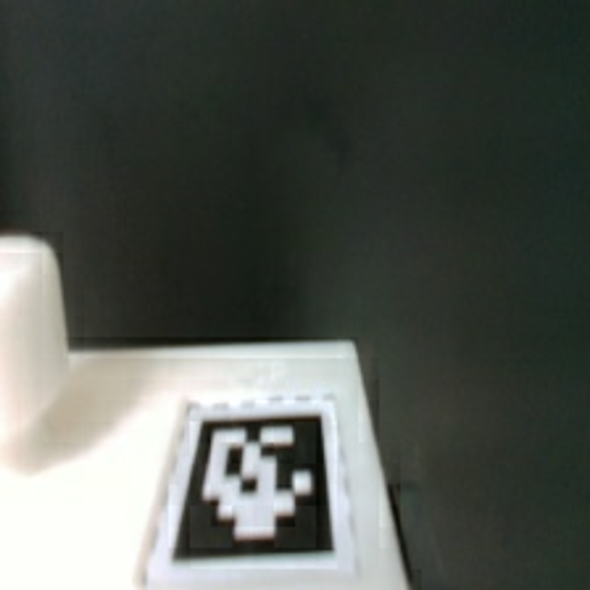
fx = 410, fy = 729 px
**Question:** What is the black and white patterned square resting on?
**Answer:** It is on the flat top of a white object.

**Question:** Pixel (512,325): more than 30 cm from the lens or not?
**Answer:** no

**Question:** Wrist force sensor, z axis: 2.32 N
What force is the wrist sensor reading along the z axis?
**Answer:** 2.32 N

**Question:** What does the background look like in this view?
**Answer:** It is a plain, dark, nearly black surface.

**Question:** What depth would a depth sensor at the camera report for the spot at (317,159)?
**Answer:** Maybe 12.4 cm.

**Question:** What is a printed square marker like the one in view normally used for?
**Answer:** It helps a camera identify something and work out its position and orientation.

